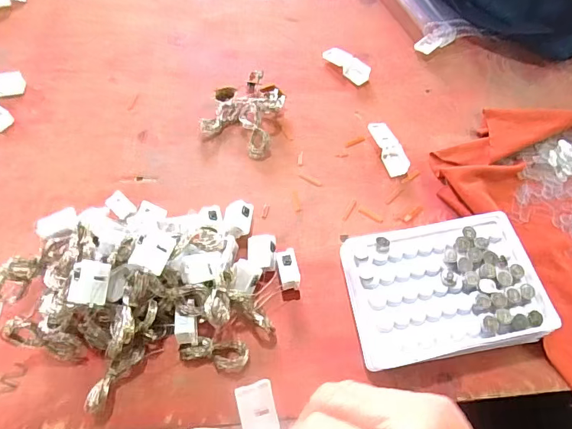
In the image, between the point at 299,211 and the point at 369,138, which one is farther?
the point at 369,138

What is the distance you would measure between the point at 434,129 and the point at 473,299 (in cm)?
18.6

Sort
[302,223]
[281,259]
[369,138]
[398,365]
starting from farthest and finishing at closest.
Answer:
[369,138], [302,223], [281,259], [398,365]

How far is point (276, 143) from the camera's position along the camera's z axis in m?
0.406

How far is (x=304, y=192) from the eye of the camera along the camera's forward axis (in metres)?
0.378

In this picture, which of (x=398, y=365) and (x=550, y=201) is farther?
(x=550, y=201)

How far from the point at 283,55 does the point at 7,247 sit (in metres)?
0.314

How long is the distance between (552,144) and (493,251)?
6.15 inches

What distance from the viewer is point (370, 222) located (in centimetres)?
36.2

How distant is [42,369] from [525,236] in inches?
14.75

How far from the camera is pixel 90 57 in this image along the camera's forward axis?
18.93 inches

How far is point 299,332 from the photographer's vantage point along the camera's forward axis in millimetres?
315

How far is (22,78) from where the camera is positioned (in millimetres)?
465

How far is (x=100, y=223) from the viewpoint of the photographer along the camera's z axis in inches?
13.09

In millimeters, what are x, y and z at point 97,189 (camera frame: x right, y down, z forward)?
(-159, -21, 387)

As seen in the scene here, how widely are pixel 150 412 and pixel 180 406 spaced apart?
0.060ft

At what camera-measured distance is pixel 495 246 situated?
31.8 cm

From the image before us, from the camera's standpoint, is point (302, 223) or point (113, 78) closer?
point (302, 223)

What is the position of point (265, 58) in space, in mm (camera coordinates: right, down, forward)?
(-21, -169, 478)

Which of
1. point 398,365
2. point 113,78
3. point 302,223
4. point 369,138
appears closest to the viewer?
point 398,365

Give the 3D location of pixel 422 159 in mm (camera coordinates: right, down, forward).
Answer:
(125, -50, 393)

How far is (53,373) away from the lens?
0.309m

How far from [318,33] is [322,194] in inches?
8.79
